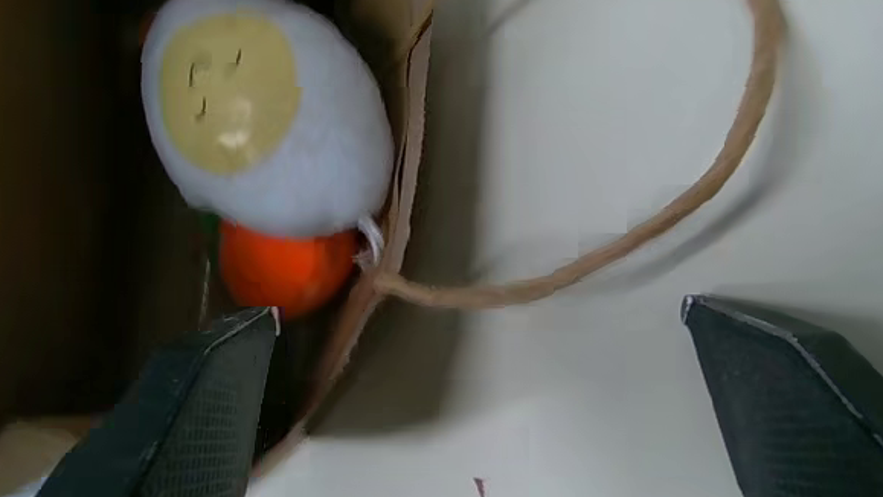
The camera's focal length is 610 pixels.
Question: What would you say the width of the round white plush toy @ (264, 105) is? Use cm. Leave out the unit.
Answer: 6.5

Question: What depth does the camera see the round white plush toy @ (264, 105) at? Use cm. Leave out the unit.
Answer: 13.2

